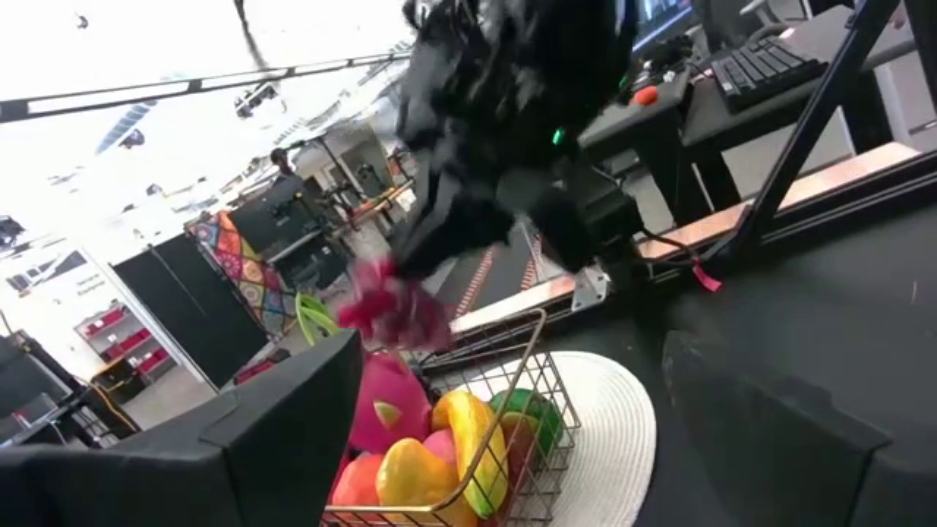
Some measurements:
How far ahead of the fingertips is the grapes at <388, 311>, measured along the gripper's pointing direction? It's 19.2 centimetres.
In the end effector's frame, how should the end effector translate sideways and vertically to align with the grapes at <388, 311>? Go 6.7 centimetres left and 8.0 centimetres down.
